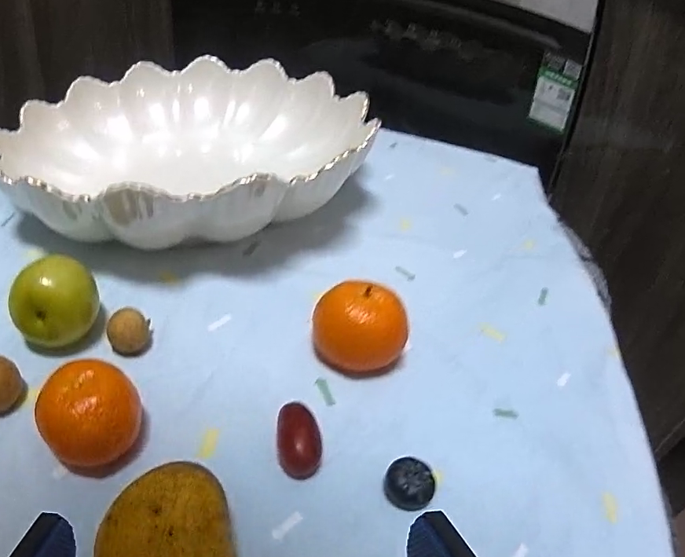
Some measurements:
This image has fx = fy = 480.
Point column 63, row 133 has a depth from the camera of 14.0 in.
The image puts point column 9, row 6 at a depth of 17.8 in.
Depth comparison of point column 461, row 298 and point column 565, row 521: the farther is point column 461, row 298.
